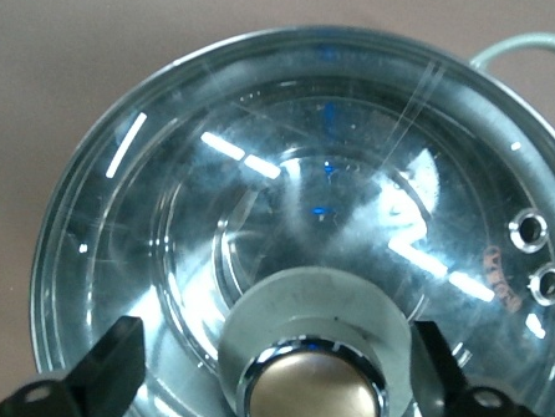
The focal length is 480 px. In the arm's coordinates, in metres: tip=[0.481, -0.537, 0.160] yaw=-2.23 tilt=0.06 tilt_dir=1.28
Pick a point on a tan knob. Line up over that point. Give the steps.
Tan knob: pixel (315, 398)
Where the gripper would land: (278, 348)
Error right in the image ≈ 0.013 m
Error up in the image ≈ -0.005 m
Image right, in the arm's axes = (cos(yaw), sin(yaw)) = (cos(-2.23), sin(-2.23)) = (-0.612, -0.790)
Image up, in the arm's axes = (-sin(yaw), cos(yaw)) = (0.790, -0.612)
Move = error right × image right + error up × image up = 0.013 × (-0.612, -0.790) + (-0.005) × (0.790, -0.612) = (-0.012, -0.007) m
New position = tip + move = (0.481, -0.537) + (-0.012, -0.007) = (0.469, -0.544) m
Length of the move = √((-0.012)² + (-0.007)²) = 0.014 m
Lined up before the move (within 0.02 m)? 0.014 < 0.02, so yes
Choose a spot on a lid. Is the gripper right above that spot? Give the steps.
Lid: pixel (317, 198)
Where the gripper would land: (278, 348)
Error right in the image ≈ 0.010 m
Error up in the image ≈ 0.032 m
Image right, in the arm's axes = (cos(yaw), sin(yaw)) = (cos(-2.23), sin(-2.23)) = (-0.612, -0.790)
Image up, in the arm's axes = (-sin(yaw), cos(yaw)) = (0.790, -0.612)
Move = error right × image right + error up × image up = 0.010 × (-0.612, -0.790) + 0.032 × (0.790, -0.612) = (0.019, -0.027) m
New position = tip + move = (0.481, -0.537) + (0.019, -0.027) = (0.500, -0.564) m
Length of the move = √(0.019² + (-0.027)²) = 0.033 m
Lined up (within 0.02 m)? 0.033 ≥ 0.02, so no
